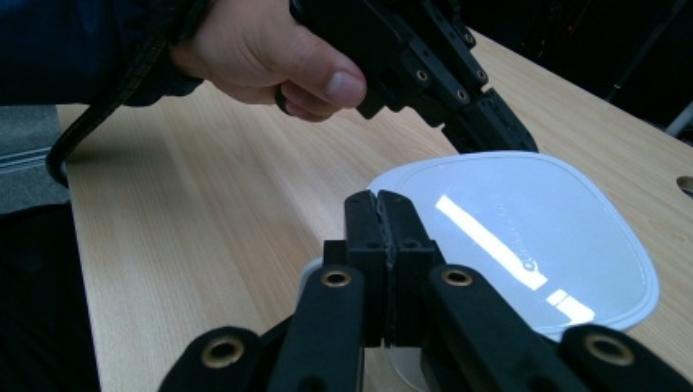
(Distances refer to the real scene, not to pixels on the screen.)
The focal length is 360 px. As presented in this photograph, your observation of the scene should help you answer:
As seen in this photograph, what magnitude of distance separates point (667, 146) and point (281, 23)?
1.579ft

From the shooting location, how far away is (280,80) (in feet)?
0.611

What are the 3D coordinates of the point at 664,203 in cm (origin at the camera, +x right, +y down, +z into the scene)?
(30.4, 0.7, 33.7)

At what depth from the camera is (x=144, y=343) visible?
0.637 ft

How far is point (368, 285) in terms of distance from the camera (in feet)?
0.260

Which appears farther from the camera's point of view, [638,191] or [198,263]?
[638,191]

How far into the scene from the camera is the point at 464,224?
10.6 centimetres

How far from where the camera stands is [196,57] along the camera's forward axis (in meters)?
0.198

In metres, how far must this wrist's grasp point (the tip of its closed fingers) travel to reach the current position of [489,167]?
0.047

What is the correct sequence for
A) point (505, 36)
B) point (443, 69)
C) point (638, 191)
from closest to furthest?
point (443, 69), point (638, 191), point (505, 36)

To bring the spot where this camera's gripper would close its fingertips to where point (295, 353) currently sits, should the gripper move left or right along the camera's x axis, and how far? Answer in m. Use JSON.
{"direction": "left", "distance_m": 0.016}

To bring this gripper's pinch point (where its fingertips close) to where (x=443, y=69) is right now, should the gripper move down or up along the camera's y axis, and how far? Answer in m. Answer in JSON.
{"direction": "up", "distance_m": 0.066}

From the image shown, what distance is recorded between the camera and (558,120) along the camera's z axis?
16.77 inches

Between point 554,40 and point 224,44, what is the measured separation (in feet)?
6.316

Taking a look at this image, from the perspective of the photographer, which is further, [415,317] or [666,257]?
[666,257]

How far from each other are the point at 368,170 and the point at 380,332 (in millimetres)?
245

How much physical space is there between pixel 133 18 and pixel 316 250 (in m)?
0.178

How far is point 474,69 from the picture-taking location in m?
0.177

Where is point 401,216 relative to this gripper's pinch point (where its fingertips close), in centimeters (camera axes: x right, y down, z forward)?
(0.5, -0.1, -2.1)

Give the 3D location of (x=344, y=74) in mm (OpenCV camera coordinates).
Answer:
(-1, -53, 156)

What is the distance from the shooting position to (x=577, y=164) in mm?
366

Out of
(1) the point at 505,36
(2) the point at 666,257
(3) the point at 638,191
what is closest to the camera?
(2) the point at 666,257

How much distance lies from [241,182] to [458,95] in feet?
0.621

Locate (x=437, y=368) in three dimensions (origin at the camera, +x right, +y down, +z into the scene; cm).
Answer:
(1.8, 3.4, 7.1)

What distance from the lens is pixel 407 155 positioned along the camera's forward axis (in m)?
0.342

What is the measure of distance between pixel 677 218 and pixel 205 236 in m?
0.410

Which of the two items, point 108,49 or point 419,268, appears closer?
point 419,268
